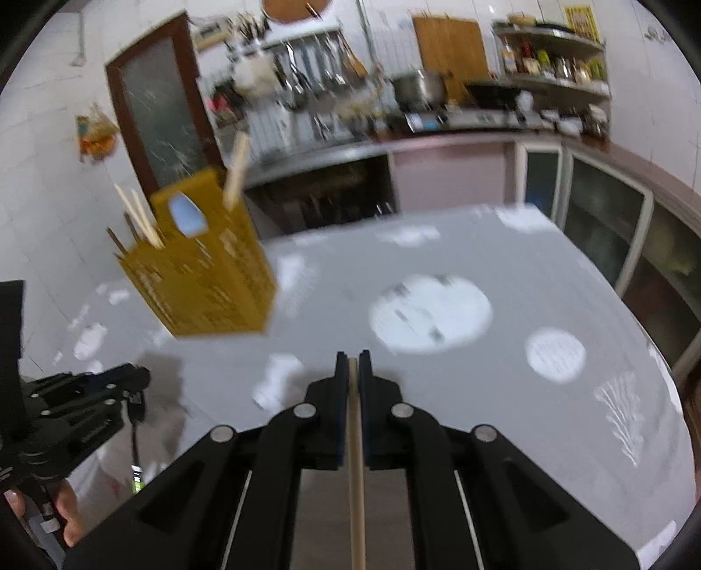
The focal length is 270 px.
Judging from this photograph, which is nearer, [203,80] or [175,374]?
[175,374]

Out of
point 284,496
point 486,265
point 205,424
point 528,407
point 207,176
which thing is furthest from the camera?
point 486,265

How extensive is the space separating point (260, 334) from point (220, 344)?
0.05 metres

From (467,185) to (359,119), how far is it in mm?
630

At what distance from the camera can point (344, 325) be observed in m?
0.26

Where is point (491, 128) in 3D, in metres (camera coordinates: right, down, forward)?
(0.597, -0.680, 0.889)

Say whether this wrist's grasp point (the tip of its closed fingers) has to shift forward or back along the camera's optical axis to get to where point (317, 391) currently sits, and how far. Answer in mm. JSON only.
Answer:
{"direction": "back", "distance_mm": 37}

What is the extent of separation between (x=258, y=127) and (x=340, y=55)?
1.943ft

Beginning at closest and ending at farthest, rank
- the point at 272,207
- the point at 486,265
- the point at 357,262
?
the point at 486,265, the point at 357,262, the point at 272,207

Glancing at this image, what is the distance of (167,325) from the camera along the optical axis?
28.6 cm

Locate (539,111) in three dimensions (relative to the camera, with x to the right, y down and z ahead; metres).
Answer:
(1.211, -1.140, 1.134)

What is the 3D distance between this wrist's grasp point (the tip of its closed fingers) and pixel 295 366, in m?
0.12

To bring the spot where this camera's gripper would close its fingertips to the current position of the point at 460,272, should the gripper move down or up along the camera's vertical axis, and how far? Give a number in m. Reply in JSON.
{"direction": "up", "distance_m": 0.054}

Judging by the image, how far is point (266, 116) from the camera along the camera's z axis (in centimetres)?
118.6

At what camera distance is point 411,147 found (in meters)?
0.91

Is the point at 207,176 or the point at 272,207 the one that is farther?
the point at 272,207

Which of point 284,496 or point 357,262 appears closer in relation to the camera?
point 284,496

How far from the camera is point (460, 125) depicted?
87.0cm

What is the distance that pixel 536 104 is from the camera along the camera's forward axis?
1.11 meters

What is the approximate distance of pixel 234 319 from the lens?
26.7 centimetres

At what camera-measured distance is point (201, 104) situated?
107.0 cm

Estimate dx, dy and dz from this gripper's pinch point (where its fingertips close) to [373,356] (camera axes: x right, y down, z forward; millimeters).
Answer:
(18, 22, 99)

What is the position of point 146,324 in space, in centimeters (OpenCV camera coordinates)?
(-32.3, 5.7, 33.5)

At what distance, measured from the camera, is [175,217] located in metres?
0.24

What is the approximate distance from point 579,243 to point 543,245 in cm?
119.0

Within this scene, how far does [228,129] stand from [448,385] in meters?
1.40

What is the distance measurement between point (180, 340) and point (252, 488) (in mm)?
315
